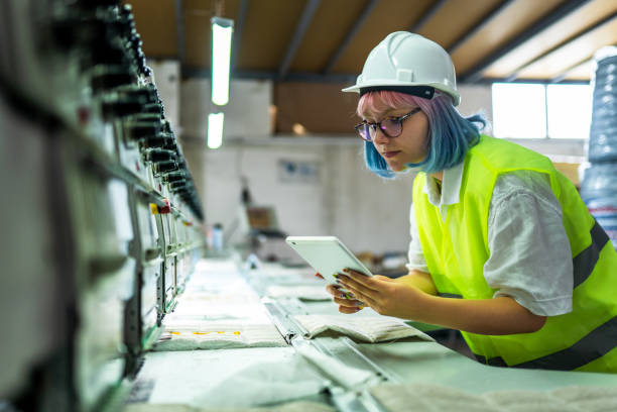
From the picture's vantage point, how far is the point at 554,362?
1.32m

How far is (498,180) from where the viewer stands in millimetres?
1177

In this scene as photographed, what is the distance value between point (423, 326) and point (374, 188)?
6521 mm

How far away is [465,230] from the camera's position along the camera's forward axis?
131cm

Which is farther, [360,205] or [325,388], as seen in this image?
[360,205]

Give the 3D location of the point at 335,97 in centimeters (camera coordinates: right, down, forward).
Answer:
(47, -191, 809)

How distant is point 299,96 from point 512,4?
3.71m

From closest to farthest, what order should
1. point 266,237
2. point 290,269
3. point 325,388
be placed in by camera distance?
point 325,388
point 290,269
point 266,237

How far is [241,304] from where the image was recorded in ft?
6.37

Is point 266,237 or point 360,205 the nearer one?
point 266,237

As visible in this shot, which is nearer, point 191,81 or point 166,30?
point 166,30

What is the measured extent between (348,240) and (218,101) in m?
4.24

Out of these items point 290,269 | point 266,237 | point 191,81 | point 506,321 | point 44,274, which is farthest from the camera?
point 191,81

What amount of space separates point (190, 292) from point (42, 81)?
1.85 meters

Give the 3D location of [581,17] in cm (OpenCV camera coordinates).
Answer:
(341, -235, 572)

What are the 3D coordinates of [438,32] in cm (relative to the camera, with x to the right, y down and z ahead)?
(175, -234, 620)

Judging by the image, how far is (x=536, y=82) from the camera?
812cm

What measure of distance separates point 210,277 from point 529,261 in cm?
228

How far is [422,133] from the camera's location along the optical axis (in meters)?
1.35

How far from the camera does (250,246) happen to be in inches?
297

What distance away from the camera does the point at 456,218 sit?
138 cm

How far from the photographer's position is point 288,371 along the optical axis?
0.96 m

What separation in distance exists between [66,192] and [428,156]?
104 cm
